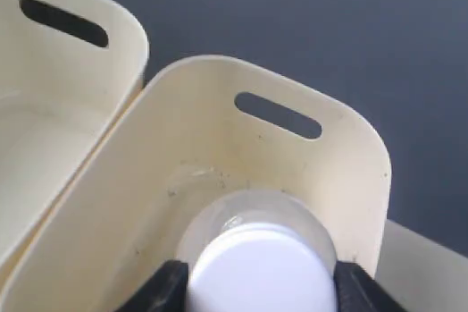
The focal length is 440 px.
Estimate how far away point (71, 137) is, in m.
0.408
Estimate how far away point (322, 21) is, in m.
0.335
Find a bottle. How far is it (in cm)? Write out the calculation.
Location: (259, 254)
Edges: (187, 299), (332, 277)
Size in the image = √((332 - 187)² + (299 - 277)²) = 147 px
True size ≈ 3.5 cm
Distance = focal length × true size / size in the image = 440 × 3.5 / 147 = 10.5 cm
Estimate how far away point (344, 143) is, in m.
0.337
